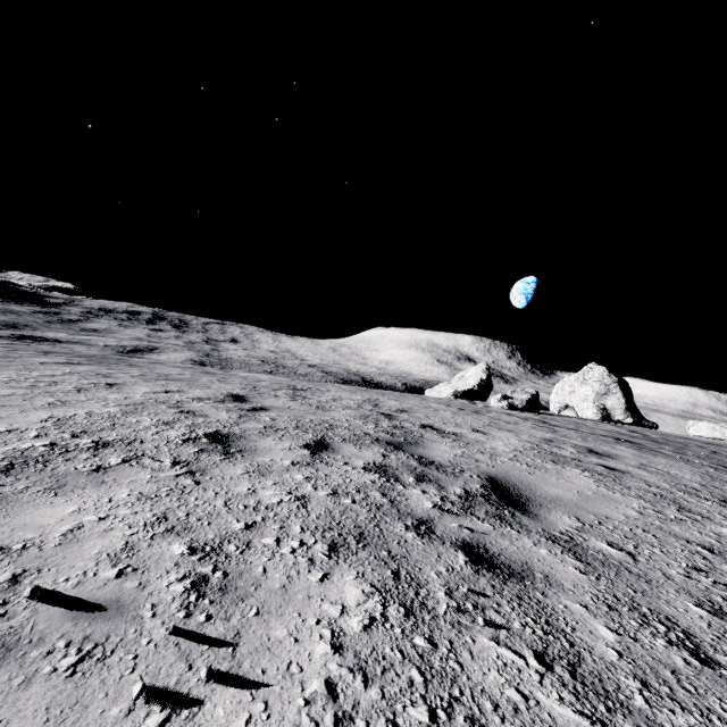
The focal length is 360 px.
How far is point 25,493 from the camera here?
211cm

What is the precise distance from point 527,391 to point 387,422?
15523mm

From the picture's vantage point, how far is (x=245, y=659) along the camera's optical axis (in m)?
1.20

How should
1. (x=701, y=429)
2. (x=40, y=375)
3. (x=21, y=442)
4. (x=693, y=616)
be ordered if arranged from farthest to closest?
(x=701, y=429), (x=40, y=375), (x=21, y=442), (x=693, y=616)

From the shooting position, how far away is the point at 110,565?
5.18 ft

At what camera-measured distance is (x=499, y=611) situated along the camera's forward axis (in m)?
1.59

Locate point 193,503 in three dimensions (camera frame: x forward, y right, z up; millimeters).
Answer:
(2236, -1045, -863)

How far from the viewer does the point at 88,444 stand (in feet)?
10.0

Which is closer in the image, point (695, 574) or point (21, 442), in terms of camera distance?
point (695, 574)

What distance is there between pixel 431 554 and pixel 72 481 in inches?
90.3

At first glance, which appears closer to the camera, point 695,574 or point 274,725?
point 274,725

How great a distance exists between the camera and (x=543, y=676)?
1.29 metres

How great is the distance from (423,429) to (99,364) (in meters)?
9.71

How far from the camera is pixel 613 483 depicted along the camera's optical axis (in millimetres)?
4219

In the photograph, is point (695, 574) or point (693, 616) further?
point (695, 574)

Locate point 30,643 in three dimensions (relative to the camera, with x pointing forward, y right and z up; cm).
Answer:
(116, -106, -89)

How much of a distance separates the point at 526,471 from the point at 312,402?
5.02 m

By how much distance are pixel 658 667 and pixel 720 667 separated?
0.30 m

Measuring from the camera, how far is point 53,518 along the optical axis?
1886 millimetres

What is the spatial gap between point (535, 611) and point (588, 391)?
121 feet

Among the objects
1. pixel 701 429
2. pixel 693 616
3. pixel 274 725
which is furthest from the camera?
pixel 701 429

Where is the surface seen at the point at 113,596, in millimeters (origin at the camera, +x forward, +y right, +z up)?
(1396, -962, -897)

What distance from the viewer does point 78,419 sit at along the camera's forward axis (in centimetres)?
373
